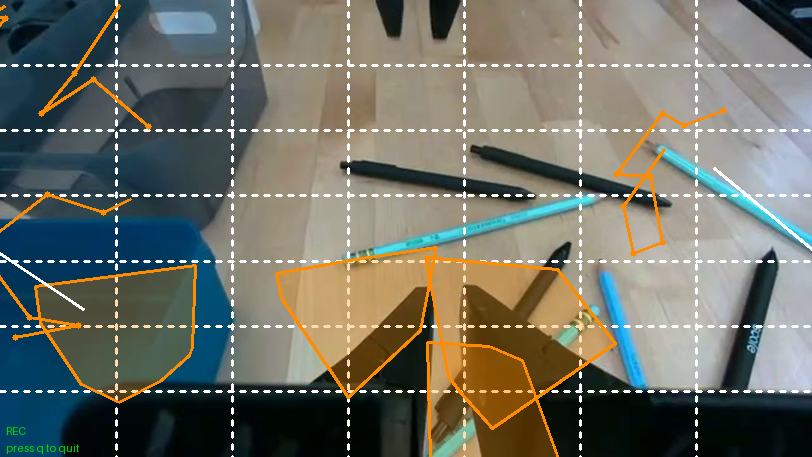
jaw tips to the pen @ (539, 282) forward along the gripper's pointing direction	12.4 cm.
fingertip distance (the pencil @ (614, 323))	16.4 cm.
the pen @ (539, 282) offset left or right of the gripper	Right: 6.7 cm.
